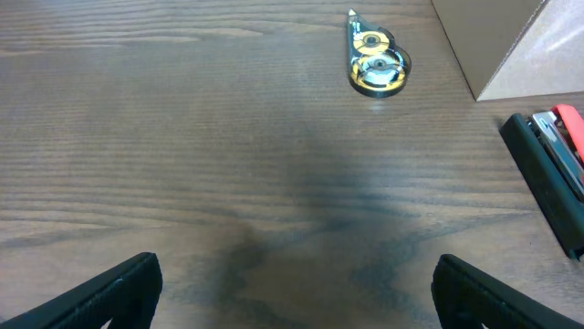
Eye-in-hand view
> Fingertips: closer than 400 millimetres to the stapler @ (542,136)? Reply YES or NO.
YES
